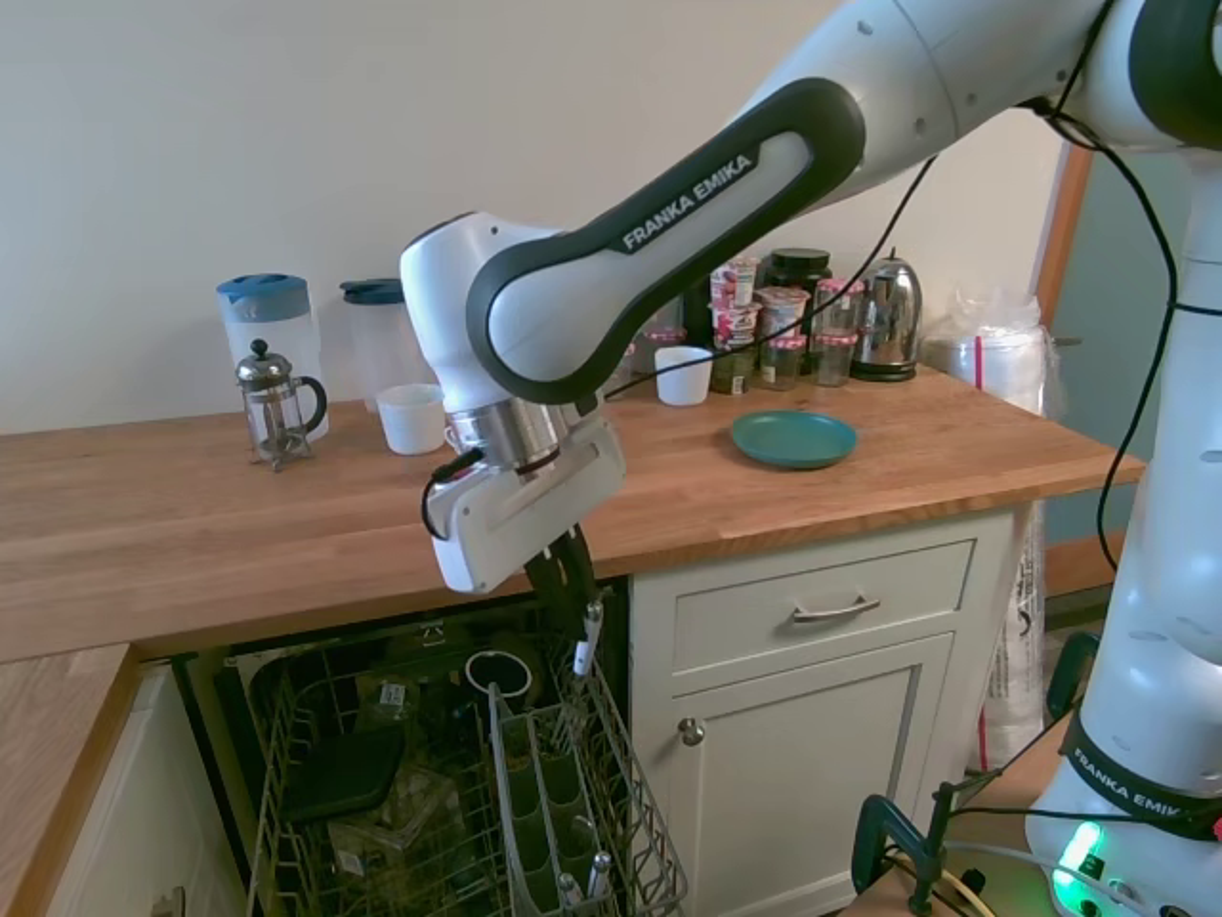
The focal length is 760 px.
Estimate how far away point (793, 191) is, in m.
0.419
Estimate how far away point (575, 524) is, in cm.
64.2
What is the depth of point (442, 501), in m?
0.547
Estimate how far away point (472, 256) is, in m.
0.533
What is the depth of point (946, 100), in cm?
43.1
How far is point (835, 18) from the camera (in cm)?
43.9
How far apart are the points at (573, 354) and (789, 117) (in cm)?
17.4
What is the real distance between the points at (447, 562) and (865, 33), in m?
0.429
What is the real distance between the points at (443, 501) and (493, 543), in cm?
4.9
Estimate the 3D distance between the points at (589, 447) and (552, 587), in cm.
12.2
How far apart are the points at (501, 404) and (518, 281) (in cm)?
14.2
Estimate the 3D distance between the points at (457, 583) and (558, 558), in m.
0.098
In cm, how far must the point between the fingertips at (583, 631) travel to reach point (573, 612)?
3.3
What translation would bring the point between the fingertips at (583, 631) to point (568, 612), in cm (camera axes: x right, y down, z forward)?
-1.2, -2.2, -2.9
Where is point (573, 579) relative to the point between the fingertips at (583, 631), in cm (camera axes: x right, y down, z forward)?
-0.8, -4.7, -1.3
